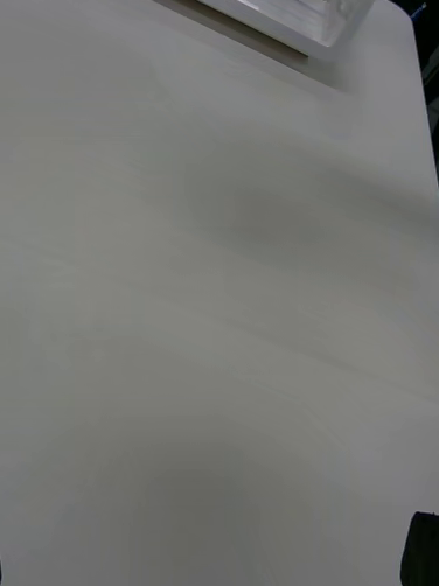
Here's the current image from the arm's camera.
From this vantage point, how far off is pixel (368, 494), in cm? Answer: 34.4 cm
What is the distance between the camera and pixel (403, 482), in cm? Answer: 36.0 cm
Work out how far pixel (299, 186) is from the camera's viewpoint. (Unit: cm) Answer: 51.0 cm
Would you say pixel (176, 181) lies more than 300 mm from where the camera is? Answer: Yes
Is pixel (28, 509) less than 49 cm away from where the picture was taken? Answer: Yes
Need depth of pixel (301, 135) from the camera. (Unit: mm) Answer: 565 mm
